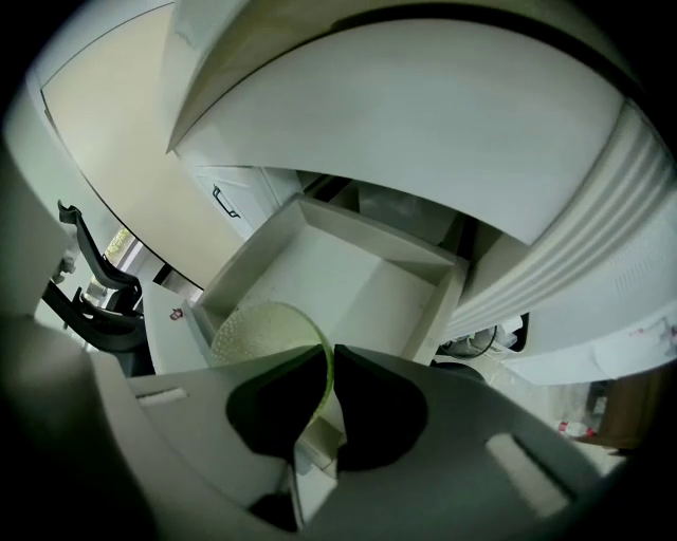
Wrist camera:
From the camera, how far is point column 216, row 223? Roughly is fine. Don't use digits.
Answer: Eighty-two centimetres.
From the camera, how far is point column 331, row 301? Roughly is fine. Don't use digits.
Answer: Twenty centimetres.
From the camera, how far is the white drawer at pixel column 349, row 280? Roughly is fine. Don't use digits.
Answer: Twenty-one centimetres.
From the camera, how far is the pale green dotted bowl at pixel column 255, row 331? Roughly is fine. Don't use digits.
Answer: Thirteen centimetres.
From the camera, how far is point column 299, row 261? Roughly is fine. Don't use digits.
Answer: Twenty-four centimetres.
